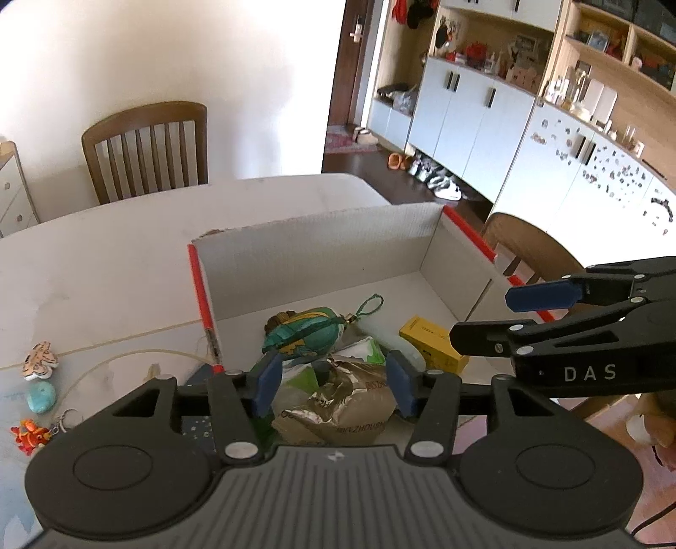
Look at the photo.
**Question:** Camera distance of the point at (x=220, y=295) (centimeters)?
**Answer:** 29.4 cm

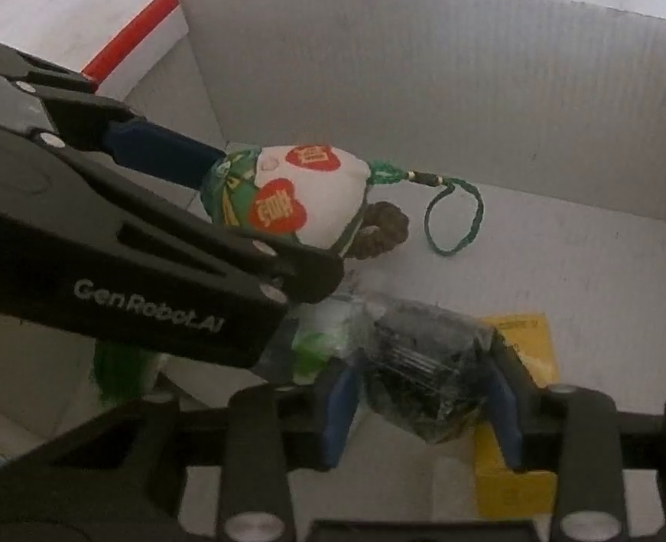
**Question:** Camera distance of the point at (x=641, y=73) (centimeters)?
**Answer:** 18.9 cm

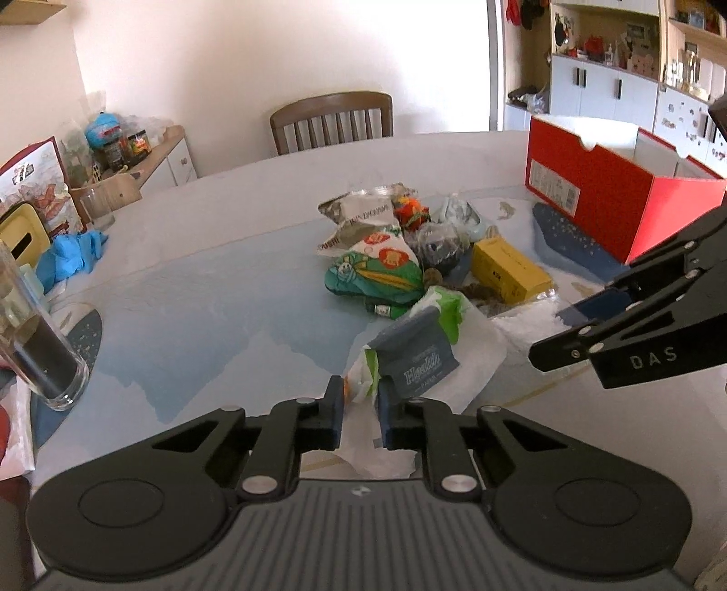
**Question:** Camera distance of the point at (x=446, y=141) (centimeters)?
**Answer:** 60.7 cm

